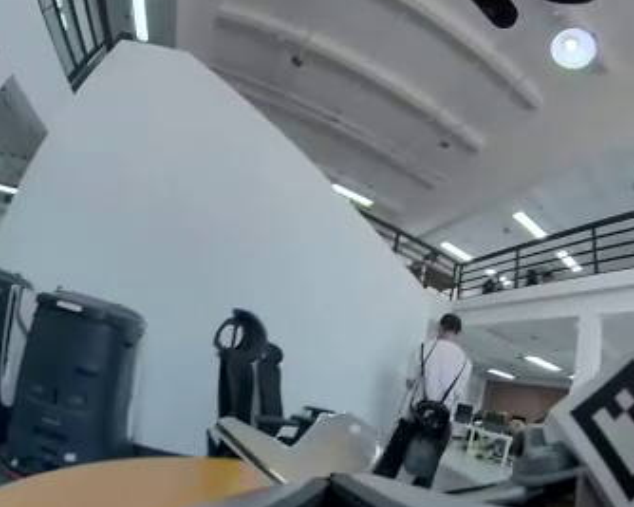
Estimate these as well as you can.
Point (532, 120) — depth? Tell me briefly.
The depth of point (532, 120) is 187.9 in.
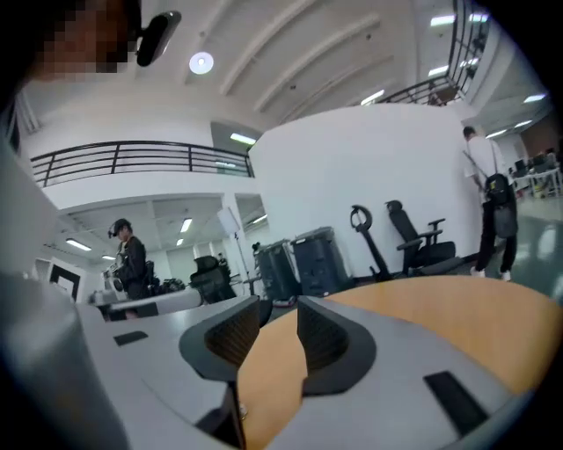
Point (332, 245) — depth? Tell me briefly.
The depth of point (332, 245) is 67.9 in.
